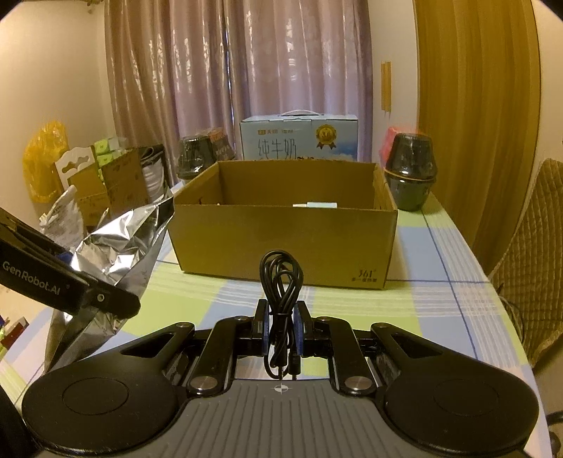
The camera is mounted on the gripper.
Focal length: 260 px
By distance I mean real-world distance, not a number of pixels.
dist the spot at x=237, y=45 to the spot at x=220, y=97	33.7 centimeters
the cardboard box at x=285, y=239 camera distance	34.9 centimeters
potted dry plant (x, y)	no potted dry plant in this image
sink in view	no
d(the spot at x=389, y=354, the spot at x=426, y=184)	54.2 centimeters
